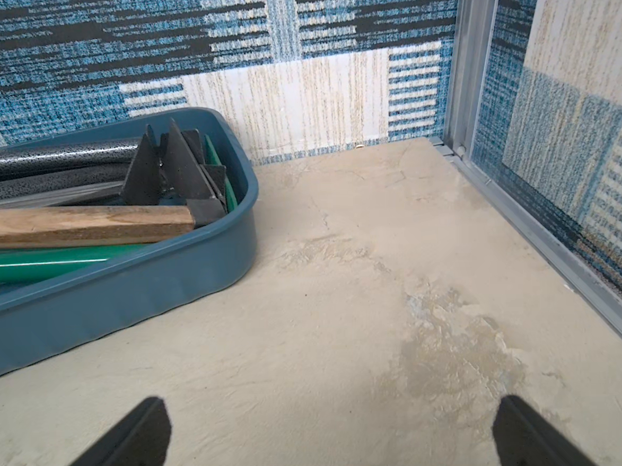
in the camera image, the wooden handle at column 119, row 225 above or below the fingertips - Above
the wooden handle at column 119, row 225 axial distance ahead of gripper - 17.3cm
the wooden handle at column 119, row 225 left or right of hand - Left
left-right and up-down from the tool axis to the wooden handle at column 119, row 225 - Left by 16.0cm / down by 3.6cm
